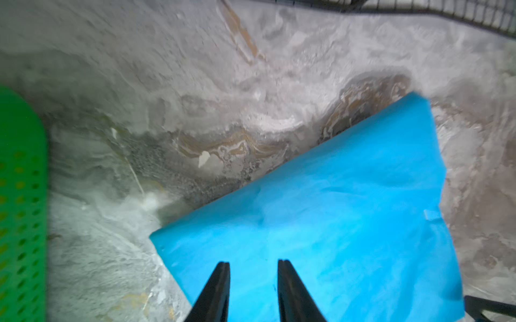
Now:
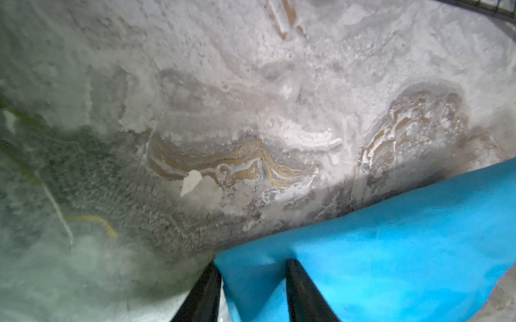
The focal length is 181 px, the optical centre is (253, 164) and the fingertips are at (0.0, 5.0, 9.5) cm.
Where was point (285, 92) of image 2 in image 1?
[256, 97]
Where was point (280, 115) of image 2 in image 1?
[255, 111]
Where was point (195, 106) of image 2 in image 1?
[201, 113]
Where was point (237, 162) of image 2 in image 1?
[230, 144]
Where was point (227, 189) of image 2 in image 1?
[226, 161]
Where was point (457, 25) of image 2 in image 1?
[390, 24]
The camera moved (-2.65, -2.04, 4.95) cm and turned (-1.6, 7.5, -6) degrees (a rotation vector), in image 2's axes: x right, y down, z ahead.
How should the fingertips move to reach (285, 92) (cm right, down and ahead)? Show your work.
In image 1: (256, 97)
Lens distortion: small
Corrected for the turn = (256, 97) rotated by (1.6, -7.5, 6) degrees = (240, 90)
Disparity in x = 240 - 285 = -45 px
Pixels from centre = 240 - 253 = -13 px
Depth = (focal length * move right - pixels from centre * move ahead) / disparity = (181 * (-2.65) - (-13) * 4.95) / (-45) = (-479.65 - (-64.35)) / (-45) = -415.3 / (-45) = 9.2 cm
Right of the camera ~ 1.6 cm
Down from the camera ~ -3.4 cm
Offset = (right, down, depth) - fingertips = (1.6, -3.4, 9.2) - (0.0, 5.0, 9.5) = (1.6, -8.4, -0.3) cm
Between the fingers? no
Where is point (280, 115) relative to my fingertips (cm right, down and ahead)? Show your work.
In image 1: (255, 111)
Lens distortion: small
Corrected for the turn = (255, 111) rotated by (1.6, -7.5, 6) degrees = (237, 104)
Disparity in x = 237 - 280 = -43 px
Pixels from centre = 237 - 253 = -16 px
Depth = (focal length * move right - pixels from centre * move ahead) / disparity = (181 * (-2.65) - (-16) * 4.95) / (-43) = (-479.65 - (-79.2)) / (-43) = -400.45 / (-43) = 9.3 cm
Right of the camera = (x - centre x) * depth / focal length = (280 - 253) * 9.3 / 181 = 1.4 cm
Down from the camera = (y - centre y) * depth / focal length = (115 - 164) * 9.3 / 181 = -2.5 cm
Offset = (right, down, depth) - fingertips = (1.4, -2.5, 9.3) - (0.0, 5.0, 9.5) = (1.4, -7.5, -0.2) cm
Between the fingers? no
